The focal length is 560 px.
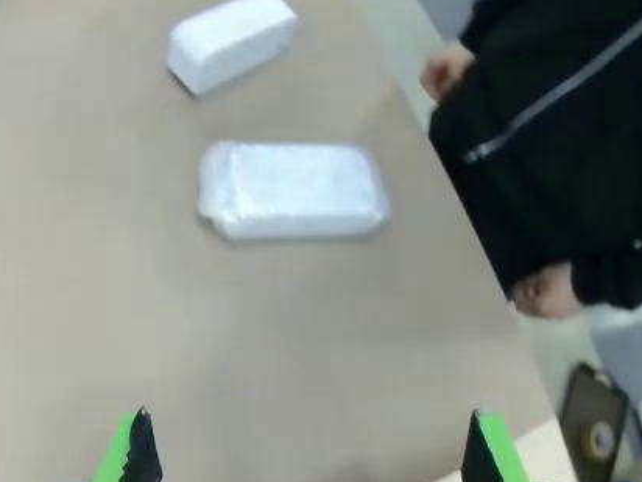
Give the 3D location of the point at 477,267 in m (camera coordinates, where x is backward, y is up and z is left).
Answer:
(-0.598, -0.028, -0.170)

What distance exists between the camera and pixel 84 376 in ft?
1.40

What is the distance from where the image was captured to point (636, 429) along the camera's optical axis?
5.527ft

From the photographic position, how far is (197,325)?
477 mm

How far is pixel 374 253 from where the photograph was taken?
0.56m

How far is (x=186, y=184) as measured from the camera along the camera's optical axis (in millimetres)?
527

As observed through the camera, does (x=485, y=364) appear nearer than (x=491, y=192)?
Yes

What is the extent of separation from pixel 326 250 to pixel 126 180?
20.3cm

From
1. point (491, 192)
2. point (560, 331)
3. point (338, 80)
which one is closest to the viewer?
point (338, 80)

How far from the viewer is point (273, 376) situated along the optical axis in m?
0.48

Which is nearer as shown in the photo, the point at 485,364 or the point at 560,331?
the point at 485,364

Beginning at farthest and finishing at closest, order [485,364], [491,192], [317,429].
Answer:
[491,192], [485,364], [317,429]

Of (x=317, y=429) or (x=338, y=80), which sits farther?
(x=338, y=80)

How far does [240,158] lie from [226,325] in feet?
0.49

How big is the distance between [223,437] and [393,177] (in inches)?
12.81

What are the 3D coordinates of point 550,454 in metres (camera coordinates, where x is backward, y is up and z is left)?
(-0.402, -0.167, -0.185)

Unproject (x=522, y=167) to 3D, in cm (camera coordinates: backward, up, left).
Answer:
(-66.5, 9.1, -25.0)

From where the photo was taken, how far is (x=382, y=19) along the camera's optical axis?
2.02m

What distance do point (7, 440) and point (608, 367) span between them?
183.5 centimetres

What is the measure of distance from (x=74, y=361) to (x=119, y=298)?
6.8 centimetres

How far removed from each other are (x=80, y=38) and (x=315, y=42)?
275 millimetres

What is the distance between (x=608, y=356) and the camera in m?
1.74

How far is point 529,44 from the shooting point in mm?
630
